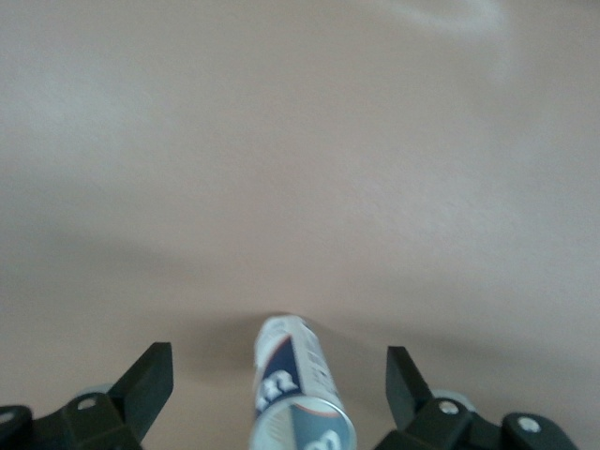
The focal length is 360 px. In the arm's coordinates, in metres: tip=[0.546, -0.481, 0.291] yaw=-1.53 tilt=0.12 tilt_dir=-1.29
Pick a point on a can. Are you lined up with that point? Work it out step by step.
Can: at (286, 405)
Where the gripper would land: (267, 265)
Gap right in the picture ≈ 0.008 m
Gap up in the picture ≈ -0.073 m
Picture right, in the arm's axes = (cos(yaw), sin(yaw)) = (cos(-1.53), sin(-1.53)) = (0.041, -0.999)
Picture up, in the arm's axes = (-sin(yaw), cos(yaw)) = (0.999, 0.041)
Move = gap right × picture right + gap up × picture up = 0.008 × (0.041, -0.999) + (-0.073) × (0.999, 0.041) = (-0.073, -0.011) m
Target = tip + move = (0.546, -0.481) + (-0.073, -0.011) = (0.473, -0.492) m
Distance to move = √((-0.073)² + (-0.011)²) = 0.074 m
Lined up (within 0.02 m)? 0.074 ≥ 0.02, so no
